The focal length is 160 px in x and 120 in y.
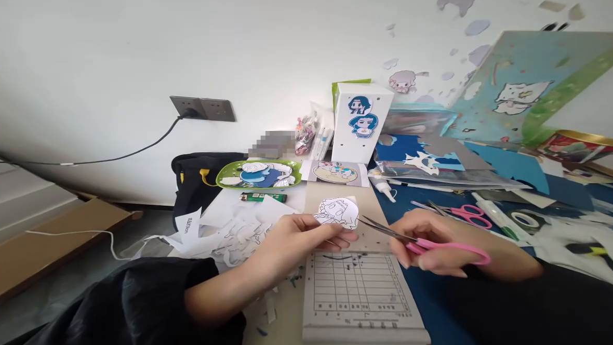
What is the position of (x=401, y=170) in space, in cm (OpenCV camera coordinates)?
(19.1, -0.4, 32.0)

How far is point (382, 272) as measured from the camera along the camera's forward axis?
0.707ft

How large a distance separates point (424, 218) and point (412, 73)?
1.563 feet

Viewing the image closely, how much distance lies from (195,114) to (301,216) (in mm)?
571

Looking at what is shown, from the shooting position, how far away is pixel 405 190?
1.142 ft

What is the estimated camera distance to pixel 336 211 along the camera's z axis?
20.2 cm

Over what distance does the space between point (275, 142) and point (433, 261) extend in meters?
0.471

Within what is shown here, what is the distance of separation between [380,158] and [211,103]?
53.2cm

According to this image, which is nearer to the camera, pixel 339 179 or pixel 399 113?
pixel 339 179

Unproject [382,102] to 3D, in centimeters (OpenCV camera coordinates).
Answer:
(13.7, -16.5, 27.8)

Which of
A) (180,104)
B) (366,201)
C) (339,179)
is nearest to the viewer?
(366,201)

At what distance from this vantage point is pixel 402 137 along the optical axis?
388 mm

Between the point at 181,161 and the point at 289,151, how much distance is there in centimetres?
41.5

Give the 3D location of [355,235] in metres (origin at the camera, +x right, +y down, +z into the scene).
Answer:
(0.058, 0.097, 0.193)

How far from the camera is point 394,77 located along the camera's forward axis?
40.0 cm

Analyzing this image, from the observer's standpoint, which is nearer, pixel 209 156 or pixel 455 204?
pixel 455 204

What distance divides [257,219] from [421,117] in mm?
498

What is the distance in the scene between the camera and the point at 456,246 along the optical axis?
0.442 feet

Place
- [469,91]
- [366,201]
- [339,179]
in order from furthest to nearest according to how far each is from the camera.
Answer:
[469,91], [339,179], [366,201]

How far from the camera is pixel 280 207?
11.86 inches

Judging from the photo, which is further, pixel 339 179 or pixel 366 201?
pixel 339 179

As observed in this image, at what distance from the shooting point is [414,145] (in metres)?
0.358

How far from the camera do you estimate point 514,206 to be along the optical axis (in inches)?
12.01
